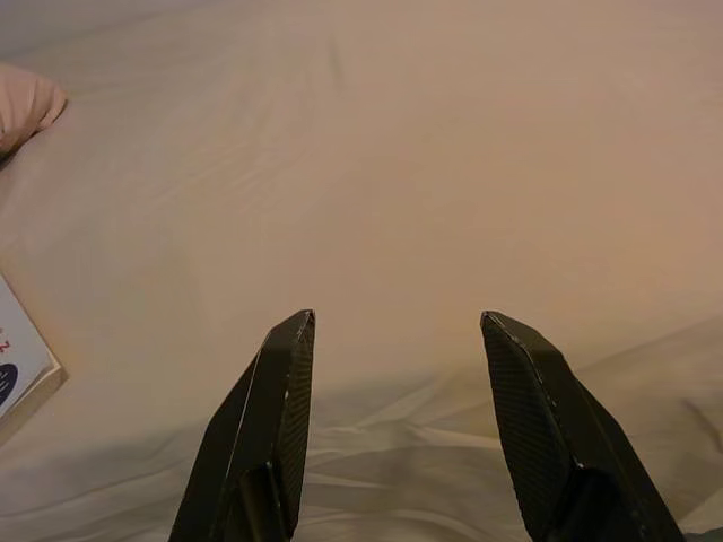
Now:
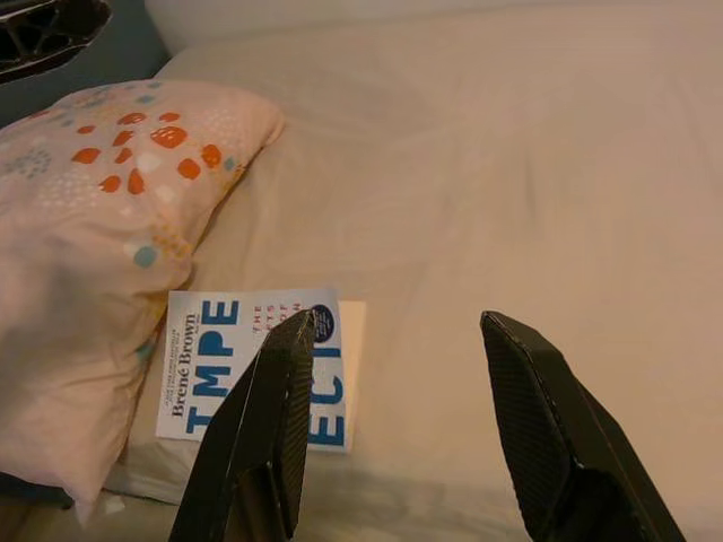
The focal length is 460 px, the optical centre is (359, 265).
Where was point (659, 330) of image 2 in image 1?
[496, 149]
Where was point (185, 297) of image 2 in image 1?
out of view
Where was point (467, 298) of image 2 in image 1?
[255, 184]
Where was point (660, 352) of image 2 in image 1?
[503, 168]
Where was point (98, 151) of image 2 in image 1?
out of view
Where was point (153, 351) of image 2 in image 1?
out of view
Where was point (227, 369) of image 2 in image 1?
out of view
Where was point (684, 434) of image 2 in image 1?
[554, 239]
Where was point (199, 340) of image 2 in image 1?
out of view
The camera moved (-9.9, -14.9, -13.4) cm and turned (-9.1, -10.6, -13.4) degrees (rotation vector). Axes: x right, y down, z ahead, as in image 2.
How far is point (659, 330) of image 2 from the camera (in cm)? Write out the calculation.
In image 1: (496, 149)
Lens distortion: small
With the camera's turn undone = (496, 149) rotated by (9.1, 10.6, 13.4) degrees = (642, 106)
Disparity in y = 106 - 330 = -224 px
Pixels from centre = 106 - 265 = -159 px
Depth = (focal length · move down - pixels from centre · move ahead) / disparity = (460 · (-14.9) - (-159) · (-13.4)) / (-224) = (-6854 - 2130.6) / (-224) = -8984.6 / (-224) = 40.1 cm
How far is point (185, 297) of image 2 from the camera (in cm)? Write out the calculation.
In image 1: out of view, so can't triangulate
Estimated depth ≈ 46.2 cm
